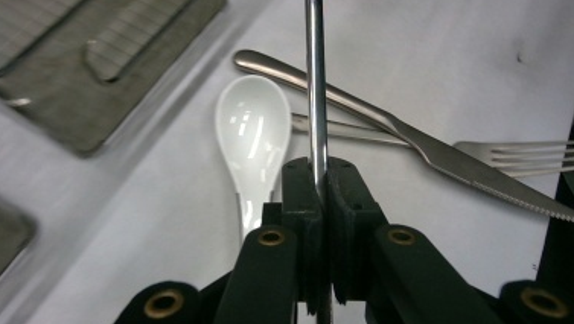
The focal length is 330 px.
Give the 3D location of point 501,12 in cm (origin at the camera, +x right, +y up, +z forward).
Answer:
(16.8, 11.7, 25.5)

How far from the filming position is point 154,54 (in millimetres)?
192

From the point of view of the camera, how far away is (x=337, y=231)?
82mm

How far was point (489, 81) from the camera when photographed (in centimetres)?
22.9

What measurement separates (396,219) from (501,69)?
5.62 inches

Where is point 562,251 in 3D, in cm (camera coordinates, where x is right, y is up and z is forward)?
(19.8, -6.5, 23.4)

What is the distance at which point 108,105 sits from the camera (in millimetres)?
179

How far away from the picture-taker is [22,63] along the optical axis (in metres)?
0.124

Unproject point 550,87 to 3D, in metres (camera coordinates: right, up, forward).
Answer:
(0.186, 0.053, 0.230)

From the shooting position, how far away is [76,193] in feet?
0.595

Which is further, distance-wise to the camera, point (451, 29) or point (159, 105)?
point (451, 29)

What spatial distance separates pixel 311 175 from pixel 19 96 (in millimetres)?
122

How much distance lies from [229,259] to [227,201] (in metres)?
0.031

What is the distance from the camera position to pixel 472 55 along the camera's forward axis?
0.237 m

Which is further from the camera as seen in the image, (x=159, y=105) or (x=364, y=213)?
(x=159, y=105)

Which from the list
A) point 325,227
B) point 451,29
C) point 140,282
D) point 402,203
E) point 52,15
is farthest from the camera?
point 451,29

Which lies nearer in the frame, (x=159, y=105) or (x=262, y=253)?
(x=262, y=253)

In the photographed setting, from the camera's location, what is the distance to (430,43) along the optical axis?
0.238m

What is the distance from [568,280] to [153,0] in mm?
316

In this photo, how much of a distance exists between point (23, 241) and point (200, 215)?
3.44 inches

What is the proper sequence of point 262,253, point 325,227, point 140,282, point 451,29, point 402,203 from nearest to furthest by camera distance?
point 262,253 → point 325,227 → point 140,282 → point 402,203 → point 451,29

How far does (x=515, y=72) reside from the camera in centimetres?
23.3

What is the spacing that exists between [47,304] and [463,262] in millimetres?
215
